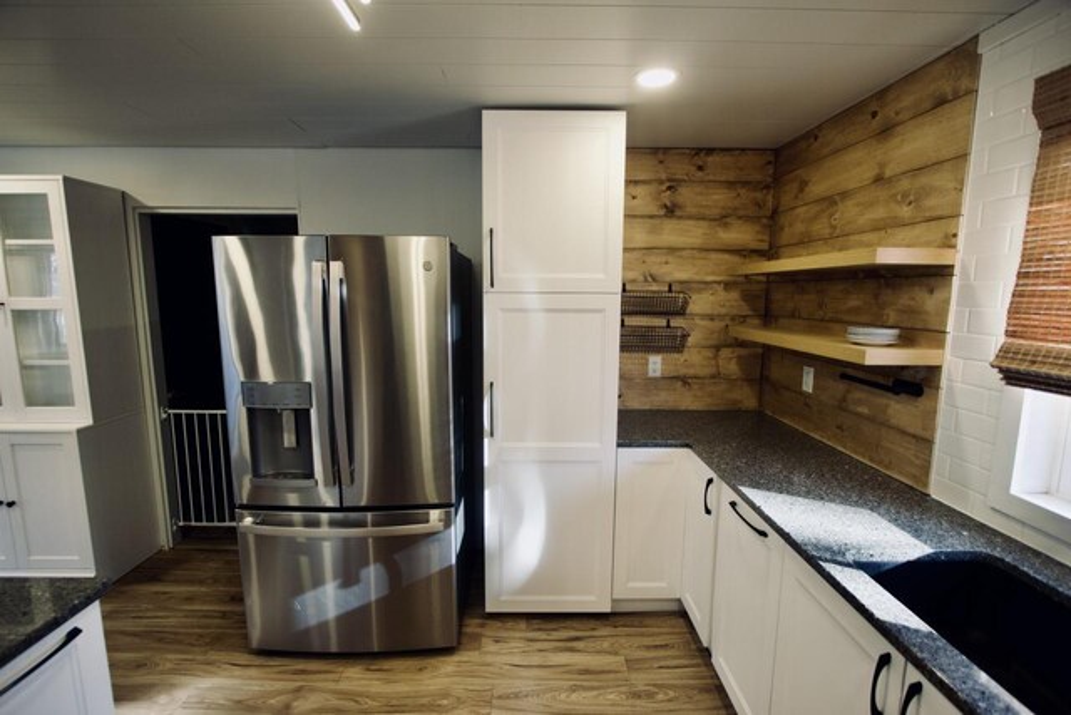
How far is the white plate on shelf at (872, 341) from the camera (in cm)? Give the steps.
Edge pixels: (847, 339), (898, 339)
Actual size ~ 17.7 cm
Size in pixels = 898 - 847 = 51 px
Focal length ~ 460 px
Depth = focal length * actual size / size in pixels = 460 * 17.7 / 51 = 159.6 cm
